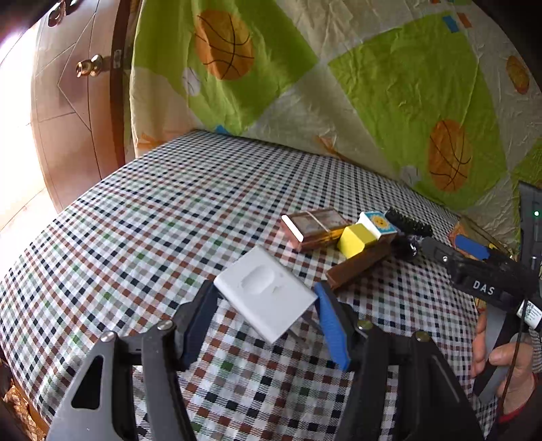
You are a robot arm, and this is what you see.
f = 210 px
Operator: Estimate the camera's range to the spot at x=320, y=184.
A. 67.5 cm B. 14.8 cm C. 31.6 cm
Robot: C
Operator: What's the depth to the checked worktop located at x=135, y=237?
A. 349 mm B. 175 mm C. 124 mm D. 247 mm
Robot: B
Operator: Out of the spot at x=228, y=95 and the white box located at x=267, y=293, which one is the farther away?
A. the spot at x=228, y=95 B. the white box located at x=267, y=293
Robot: A
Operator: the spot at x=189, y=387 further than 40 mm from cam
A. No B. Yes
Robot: B
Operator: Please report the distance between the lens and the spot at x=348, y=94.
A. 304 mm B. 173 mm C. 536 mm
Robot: A
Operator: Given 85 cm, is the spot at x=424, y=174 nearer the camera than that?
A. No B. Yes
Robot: B
